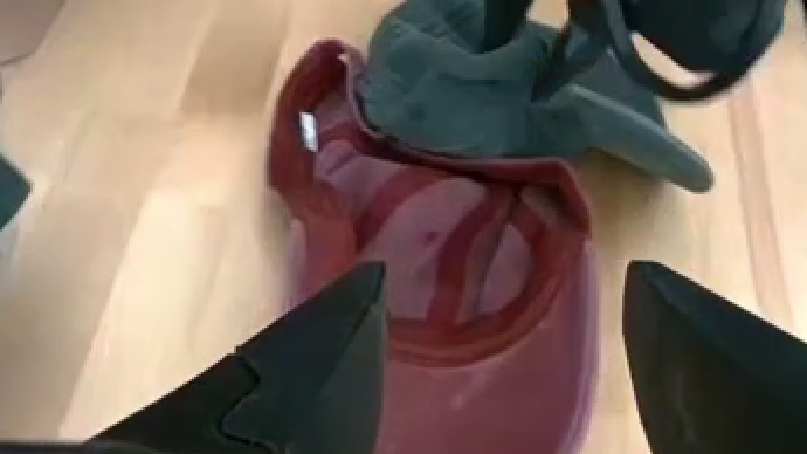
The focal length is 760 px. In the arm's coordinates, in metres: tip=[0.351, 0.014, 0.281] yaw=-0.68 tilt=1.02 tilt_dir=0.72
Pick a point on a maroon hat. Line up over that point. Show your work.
Maroon hat: pixel (457, 298)
Where the gripper would land: below the image
Error right in the image ≈ 0.086 m
Error up in the image ≈ 0.143 m
Image right, in the arm's axes = (cos(yaw), sin(yaw)) = (cos(-0.68), sin(-0.68)) = (0.778, -0.629)
Image up, in the arm's axes = (-sin(yaw), cos(yaw)) = (0.629, 0.778)
Move = error right * image right + error up * image up = 0.086 * (0.778, -0.629) + 0.143 * (0.629, 0.778) = (0.157, 0.057) m
New position = tip + move = (0.351, 0.014) + (0.157, 0.057) = (0.508, 0.071) m
Distance to move = sqrt(0.157^2 + 0.057^2) = 0.167 m
Lined up before the move (within 0.02 m)? 0.167 >= 0.02, so no
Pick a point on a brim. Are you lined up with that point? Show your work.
Brim: pixel (656, 146)
Where the gripper would land: below the image
Error right in the image ≈ 0.189 m
Error up in the image ≈ 0.224 m
Image right, in the arm's axes = (cos(yaw), sin(yaw)) = (cos(-0.68), sin(-0.68)) = (0.778, -0.629)
Image up, in the arm's axes = (-sin(yaw), cos(yaw)) = (0.629, 0.778)
Move = error right * image right + error up * image up = 0.189 * (0.778, -0.629) + 0.224 * (0.629, 0.778) = (0.288, 0.055) m
New position = tip + move = (0.351, 0.014) + (0.288, 0.055) = (0.639, 0.069) m
Distance to move = sqrt(0.288^2 + 0.055^2) = 0.293 m
Lined up (within 0.02 m)? 0.293 >= 0.02, so no
